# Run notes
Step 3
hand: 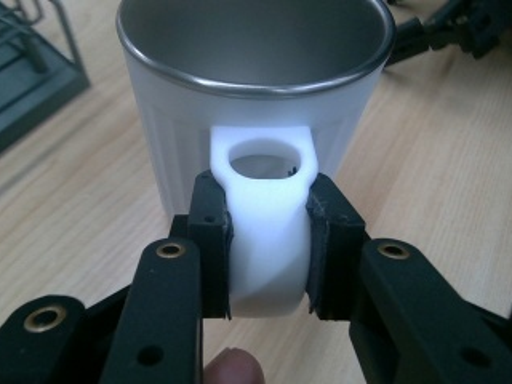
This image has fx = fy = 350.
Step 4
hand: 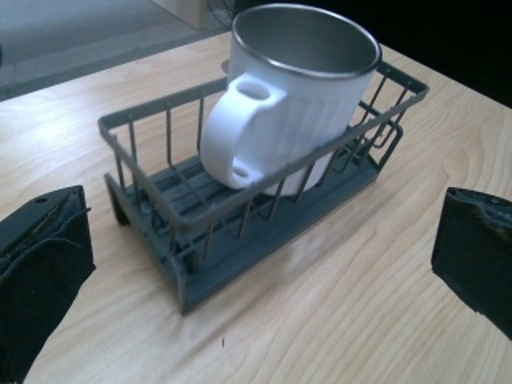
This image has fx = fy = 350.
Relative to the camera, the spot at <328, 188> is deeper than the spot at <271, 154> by 106 mm.
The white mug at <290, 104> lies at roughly 189 mm from the camera.
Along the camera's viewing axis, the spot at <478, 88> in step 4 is 573 mm out.
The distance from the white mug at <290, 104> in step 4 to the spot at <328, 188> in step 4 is 141 mm.
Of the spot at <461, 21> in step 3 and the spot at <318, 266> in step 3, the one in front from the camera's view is the spot at <318, 266> in step 3.
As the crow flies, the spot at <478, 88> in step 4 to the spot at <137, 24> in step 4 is 1843 mm.
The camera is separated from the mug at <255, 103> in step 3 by 94 mm.
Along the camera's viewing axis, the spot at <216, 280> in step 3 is 80 mm out.
